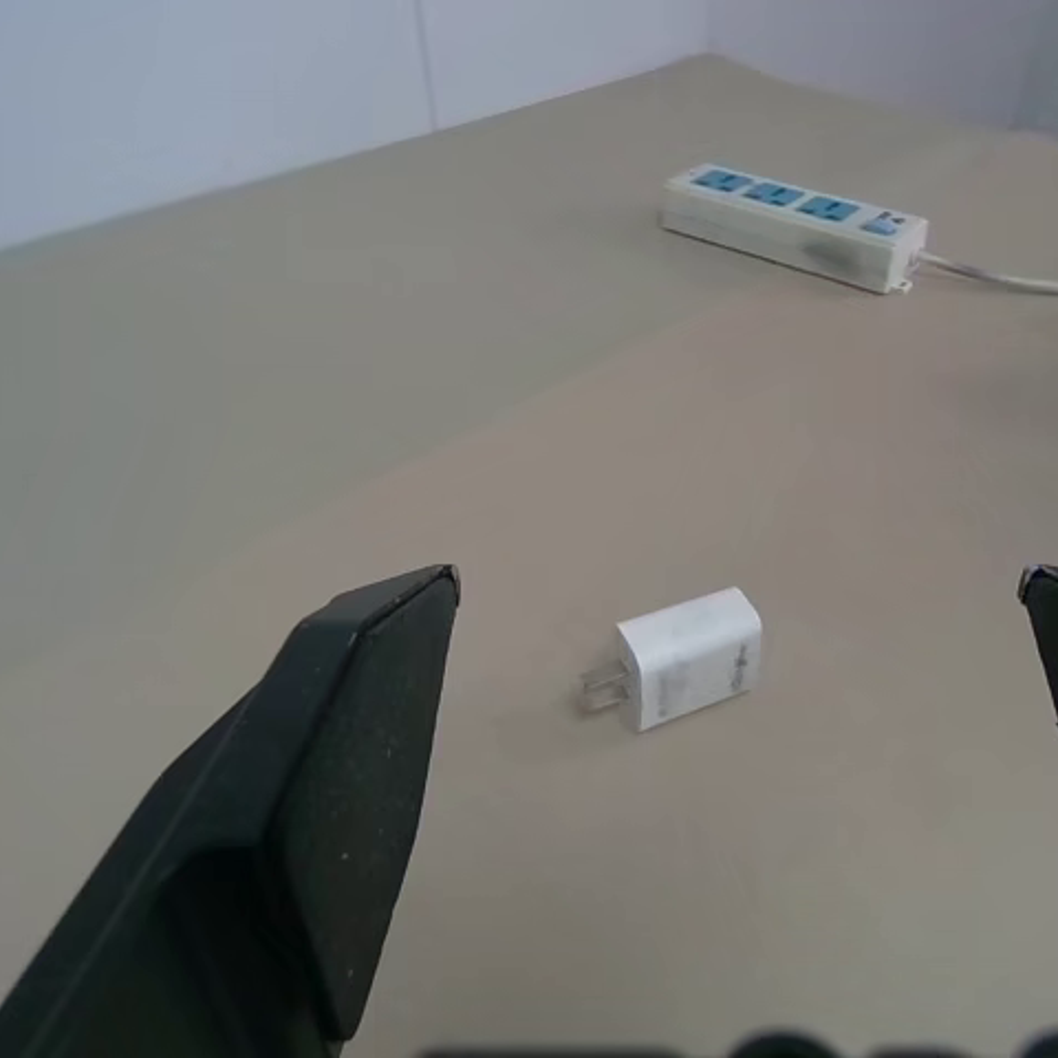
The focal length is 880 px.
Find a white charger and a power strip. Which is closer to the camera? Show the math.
White charger: pixel (691, 655), depth ≈ 27.7 cm
Power strip: pixel (847, 241), depth ≈ 54.2 cm
Depths: 27.7 < 54.2
Answer: white charger
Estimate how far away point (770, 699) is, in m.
0.303
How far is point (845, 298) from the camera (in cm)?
53.9
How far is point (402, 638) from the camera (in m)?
0.084
